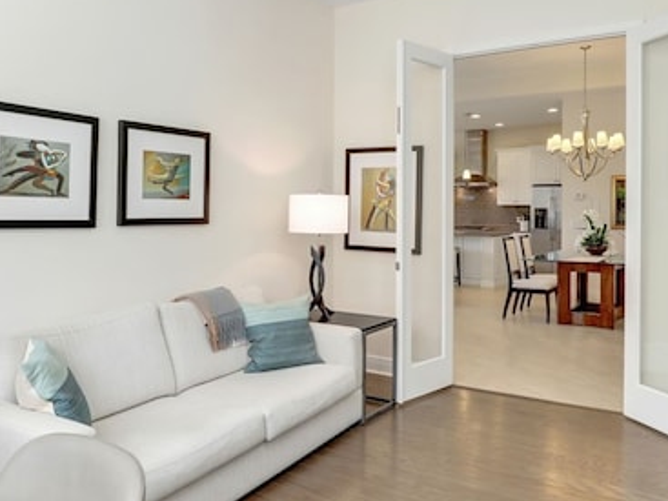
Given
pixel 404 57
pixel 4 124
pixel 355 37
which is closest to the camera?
pixel 4 124

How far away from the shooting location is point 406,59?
4.30m

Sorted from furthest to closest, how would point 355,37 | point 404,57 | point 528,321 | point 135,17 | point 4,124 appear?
point 528,321 → point 355,37 → point 404,57 → point 135,17 → point 4,124

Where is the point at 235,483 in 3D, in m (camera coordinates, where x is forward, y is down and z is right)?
(2.88, 1.01, -0.43)

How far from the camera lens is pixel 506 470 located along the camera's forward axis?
3.38m

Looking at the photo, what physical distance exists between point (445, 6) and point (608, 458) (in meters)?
3.22

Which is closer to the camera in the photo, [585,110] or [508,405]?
[508,405]

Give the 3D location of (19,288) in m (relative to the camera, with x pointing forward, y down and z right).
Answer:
(2.97, 0.18, -1.47)

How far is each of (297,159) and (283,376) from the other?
6.27 feet

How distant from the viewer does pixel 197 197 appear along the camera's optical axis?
13.0 feet

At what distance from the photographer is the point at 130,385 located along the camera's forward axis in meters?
3.02

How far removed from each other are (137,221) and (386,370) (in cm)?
239

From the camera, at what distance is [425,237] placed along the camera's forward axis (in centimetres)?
468

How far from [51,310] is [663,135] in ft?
11.8

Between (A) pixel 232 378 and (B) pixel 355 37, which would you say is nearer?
(A) pixel 232 378

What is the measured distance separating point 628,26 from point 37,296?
3802mm

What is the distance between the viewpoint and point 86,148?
3209 millimetres

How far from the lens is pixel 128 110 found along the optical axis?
347 centimetres

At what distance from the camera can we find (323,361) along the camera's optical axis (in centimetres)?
387

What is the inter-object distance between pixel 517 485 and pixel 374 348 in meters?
2.06

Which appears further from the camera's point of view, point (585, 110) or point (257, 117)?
point (585, 110)

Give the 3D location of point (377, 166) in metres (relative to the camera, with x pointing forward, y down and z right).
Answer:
(5.09, -0.66, 0.34)

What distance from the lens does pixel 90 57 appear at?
3.23 meters
